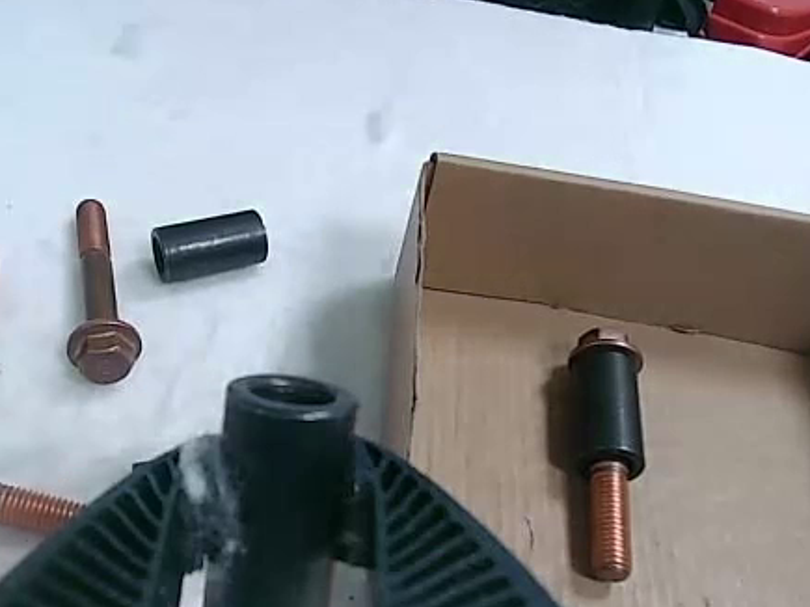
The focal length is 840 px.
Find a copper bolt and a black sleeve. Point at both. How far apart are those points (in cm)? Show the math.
Copper bolt: at (95, 285), depth ≈ 25.5 cm
Black sleeve: at (207, 246), depth ≈ 26.5 cm
Offset across the image ≈ 3.5 cm
Depth offset = 26.5 - 25.5 = 1.0 cm
Total distance = √(offset across the image² + depth offset²) = √(3.5² + 1.0²) = 3.6 cm
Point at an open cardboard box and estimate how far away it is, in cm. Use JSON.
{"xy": [632, 229], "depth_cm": 25.3}
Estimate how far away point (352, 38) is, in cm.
40.0
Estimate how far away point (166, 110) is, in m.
0.344
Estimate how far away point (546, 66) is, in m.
0.401
